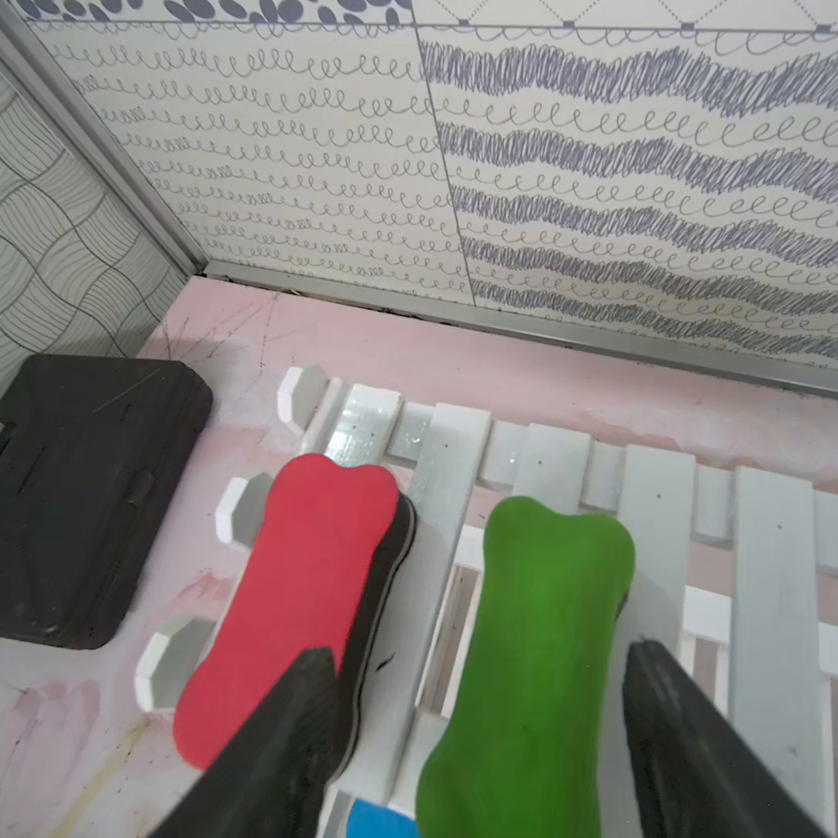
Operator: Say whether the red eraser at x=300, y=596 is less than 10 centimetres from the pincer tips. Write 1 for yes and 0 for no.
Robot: 1
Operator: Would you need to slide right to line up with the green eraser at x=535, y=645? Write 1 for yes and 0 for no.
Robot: 1
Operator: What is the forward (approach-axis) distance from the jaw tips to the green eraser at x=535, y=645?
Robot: about 0.6 centimetres
